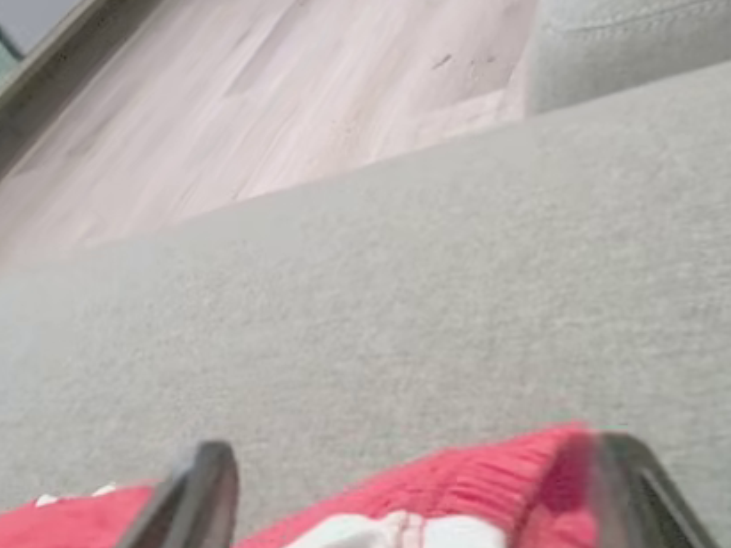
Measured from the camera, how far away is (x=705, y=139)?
27.3cm

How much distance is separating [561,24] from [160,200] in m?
1.210

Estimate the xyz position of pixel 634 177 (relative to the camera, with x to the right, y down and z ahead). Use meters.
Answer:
(0.083, -0.029, 0.274)

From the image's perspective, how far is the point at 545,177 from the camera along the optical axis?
1.004ft

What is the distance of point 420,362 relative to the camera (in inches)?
10.01

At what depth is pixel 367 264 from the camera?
1.056 feet

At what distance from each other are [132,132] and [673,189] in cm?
186.2

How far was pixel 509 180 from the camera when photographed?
0.319 metres

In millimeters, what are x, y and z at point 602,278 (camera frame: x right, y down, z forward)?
(64, 1, 239)

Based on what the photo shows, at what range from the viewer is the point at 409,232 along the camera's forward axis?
325 millimetres

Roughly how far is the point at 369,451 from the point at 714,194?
11.9cm

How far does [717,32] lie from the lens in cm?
43.6

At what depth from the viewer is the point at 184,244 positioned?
438 mm

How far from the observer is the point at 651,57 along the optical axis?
18.03 inches

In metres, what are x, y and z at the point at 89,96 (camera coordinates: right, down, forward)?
(-0.720, -0.455, 2.418)
